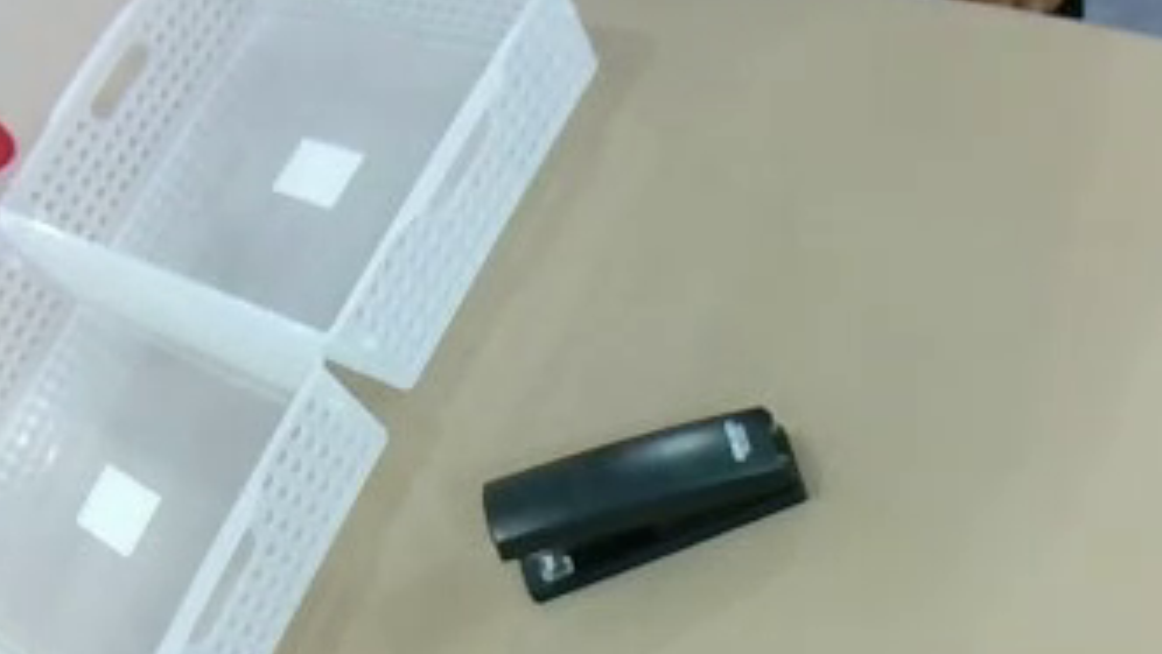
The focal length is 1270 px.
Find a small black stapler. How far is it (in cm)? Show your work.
Location: (586, 519)
Edge pixels: (499, 548), (784, 441)
Apparent size = sqrt((784 - 499)**2 + (548 - 441)**2) = 304 px
Real size ~ 11.2 cm
Depth = focal length * real size / apparent size = 1270 * 11.2 / 304 = 46.8 cm
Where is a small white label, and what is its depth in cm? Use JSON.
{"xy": [120, 505], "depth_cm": 61.9}
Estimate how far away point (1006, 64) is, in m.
0.530
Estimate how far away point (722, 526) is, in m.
0.488
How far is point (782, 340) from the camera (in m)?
0.517
